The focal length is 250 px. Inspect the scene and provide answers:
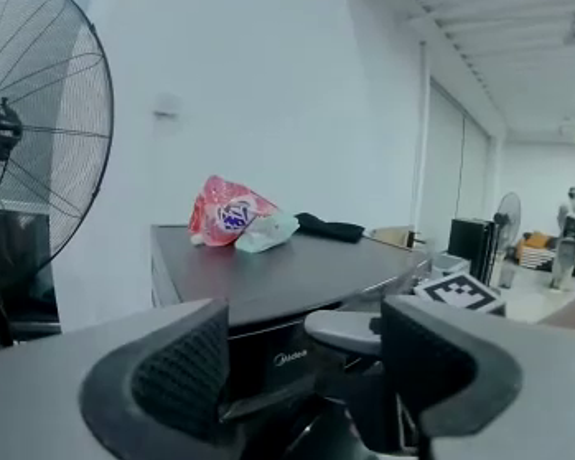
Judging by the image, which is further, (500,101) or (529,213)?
(529,213)

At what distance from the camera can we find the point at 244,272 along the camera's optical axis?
44.8cm

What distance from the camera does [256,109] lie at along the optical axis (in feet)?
3.35

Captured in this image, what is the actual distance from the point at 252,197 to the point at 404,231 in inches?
68.48

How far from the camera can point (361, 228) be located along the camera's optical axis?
0.83 meters

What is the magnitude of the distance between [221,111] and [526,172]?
5848 mm

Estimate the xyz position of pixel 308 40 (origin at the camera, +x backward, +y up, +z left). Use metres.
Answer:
(-1.062, 0.994, -0.102)

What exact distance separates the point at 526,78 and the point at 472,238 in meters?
2.28

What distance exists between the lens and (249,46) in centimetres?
91.0

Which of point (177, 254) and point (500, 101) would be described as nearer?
point (177, 254)

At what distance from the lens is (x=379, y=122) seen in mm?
1550

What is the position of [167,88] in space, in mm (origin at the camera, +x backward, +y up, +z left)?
(-796, 515, 471)

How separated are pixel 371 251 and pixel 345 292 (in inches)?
10.70

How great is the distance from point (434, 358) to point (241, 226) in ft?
1.64

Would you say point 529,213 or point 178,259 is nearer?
point 178,259

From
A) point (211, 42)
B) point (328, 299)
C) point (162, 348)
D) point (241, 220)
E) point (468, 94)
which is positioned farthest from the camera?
point (468, 94)

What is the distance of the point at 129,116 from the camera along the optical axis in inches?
29.81

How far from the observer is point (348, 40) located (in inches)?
47.51

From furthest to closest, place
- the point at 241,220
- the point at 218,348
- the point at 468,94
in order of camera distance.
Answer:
1. the point at 468,94
2. the point at 241,220
3. the point at 218,348

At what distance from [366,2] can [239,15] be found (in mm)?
1062

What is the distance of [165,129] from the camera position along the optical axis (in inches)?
33.18

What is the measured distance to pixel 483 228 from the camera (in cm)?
220.9

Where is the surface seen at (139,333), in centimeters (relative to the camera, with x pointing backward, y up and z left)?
(-8.1, -3.8, 5.1)
